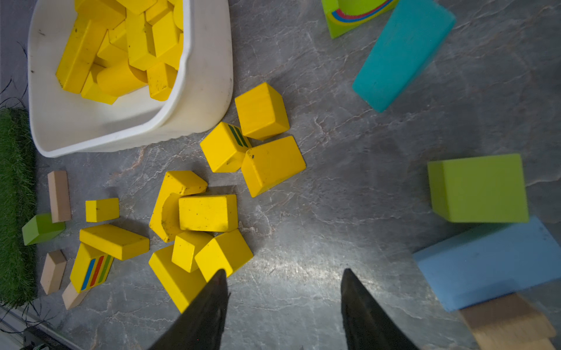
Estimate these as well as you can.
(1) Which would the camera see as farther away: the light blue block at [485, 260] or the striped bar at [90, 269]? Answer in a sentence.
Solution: Comparing the striped bar at [90, 269] and the light blue block at [485, 260], the more distant object is the striped bar.
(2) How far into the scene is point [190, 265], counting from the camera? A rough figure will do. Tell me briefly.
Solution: Point [190, 265] appears at a camera distance of 18 centimetres.
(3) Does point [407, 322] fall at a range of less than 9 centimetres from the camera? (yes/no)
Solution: no
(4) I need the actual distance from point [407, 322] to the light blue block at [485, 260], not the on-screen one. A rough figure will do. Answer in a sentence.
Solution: Point [407, 322] and the light blue block at [485, 260] are 6 centimetres apart.
